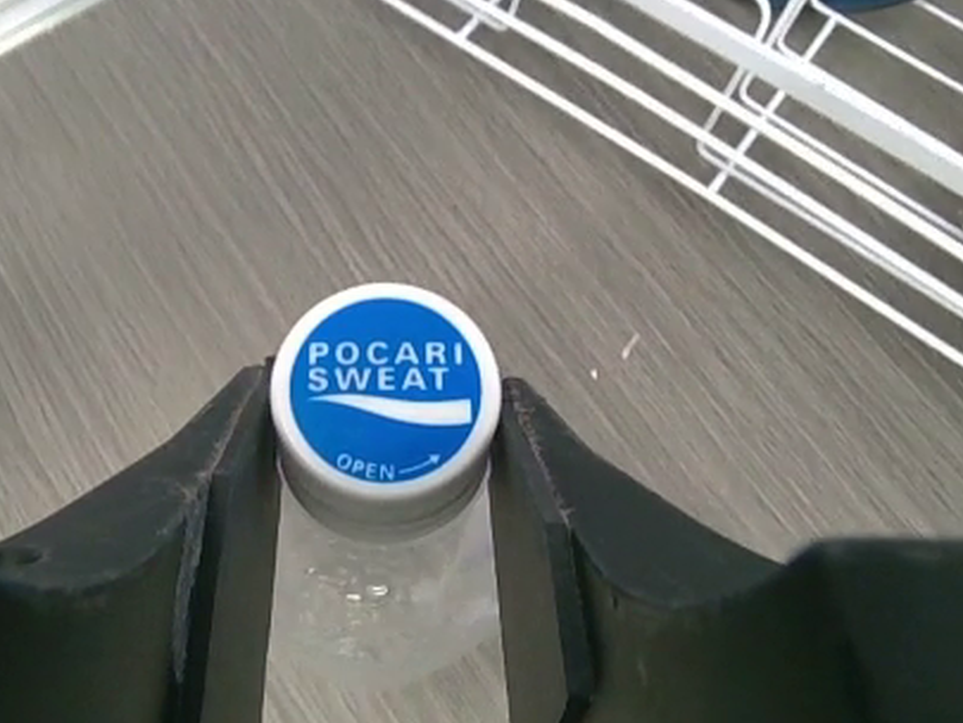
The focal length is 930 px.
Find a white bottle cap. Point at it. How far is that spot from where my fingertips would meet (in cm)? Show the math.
Where the fingertips would meet: at (389, 401), depth: about 14.9 cm
White bottle cap: at (386, 374), depth: about 11.9 cm
Ahead = object depth - fingertip depth = 11.9 - 14.9 = -3.0 cm
Right of the fingertips: about 0.0 cm
Down from the fingertips: about -0.7 cm
Distance = sqrt(ahead^2 + right^2 + down^2) = sqrt((-3.0)^2 + 0.0^2 + (-0.7)^2) = 3.1 cm
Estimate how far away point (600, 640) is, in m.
0.069
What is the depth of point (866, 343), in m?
0.346
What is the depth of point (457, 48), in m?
0.384
